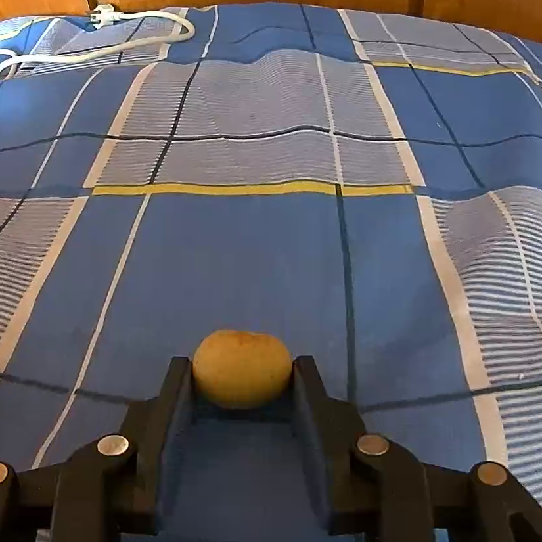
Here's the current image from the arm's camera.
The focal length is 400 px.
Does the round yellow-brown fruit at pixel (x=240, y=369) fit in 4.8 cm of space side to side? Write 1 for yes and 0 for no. 1
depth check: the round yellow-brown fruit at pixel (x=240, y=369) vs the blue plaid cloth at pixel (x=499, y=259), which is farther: The blue plaid cloth.
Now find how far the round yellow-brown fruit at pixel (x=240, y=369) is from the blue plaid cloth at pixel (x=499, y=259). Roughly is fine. ~12 cm.
